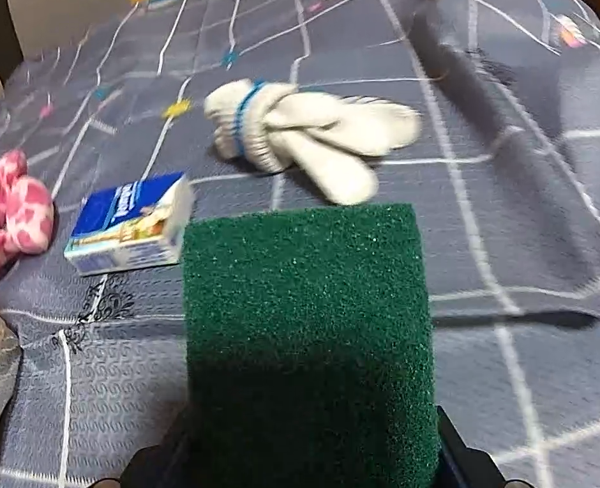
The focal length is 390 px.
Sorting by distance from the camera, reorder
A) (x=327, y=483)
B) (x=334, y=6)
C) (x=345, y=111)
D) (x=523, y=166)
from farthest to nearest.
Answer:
(x=334, y=6) → (x=345, y=111) → (x=523, y=166) → (x=327, y=483)

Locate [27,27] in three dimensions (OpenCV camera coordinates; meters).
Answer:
(-0.722, -0.621, 0.751)

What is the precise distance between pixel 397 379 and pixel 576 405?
0.311 feet

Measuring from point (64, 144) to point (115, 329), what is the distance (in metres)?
0.251

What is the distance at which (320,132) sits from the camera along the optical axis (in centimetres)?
21.7

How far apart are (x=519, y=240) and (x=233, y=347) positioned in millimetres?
149

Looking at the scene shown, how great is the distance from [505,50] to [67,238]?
14.95 inches

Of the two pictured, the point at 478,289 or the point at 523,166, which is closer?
the point at 478,289

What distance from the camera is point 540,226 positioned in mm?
170

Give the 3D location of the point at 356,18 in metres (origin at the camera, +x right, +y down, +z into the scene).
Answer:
(0.061, -0.259, 0.392)

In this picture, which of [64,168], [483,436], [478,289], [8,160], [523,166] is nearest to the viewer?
[483,436]

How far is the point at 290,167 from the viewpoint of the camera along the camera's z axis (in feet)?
0.797

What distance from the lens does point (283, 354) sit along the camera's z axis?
9.3cm

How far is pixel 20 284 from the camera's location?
0.733 feet

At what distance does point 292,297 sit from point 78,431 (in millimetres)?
139

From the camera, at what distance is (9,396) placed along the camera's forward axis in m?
0.164

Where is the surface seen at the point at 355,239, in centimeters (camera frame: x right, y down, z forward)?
(1.4, -0.1, 10.1)

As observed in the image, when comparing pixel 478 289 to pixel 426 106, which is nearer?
pixel 478 289

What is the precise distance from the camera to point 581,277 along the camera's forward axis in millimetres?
142

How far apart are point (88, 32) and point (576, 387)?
0.883 meters

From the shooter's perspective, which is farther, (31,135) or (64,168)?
(31,135)

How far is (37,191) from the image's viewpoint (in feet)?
0.805

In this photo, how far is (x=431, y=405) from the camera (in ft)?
0.286
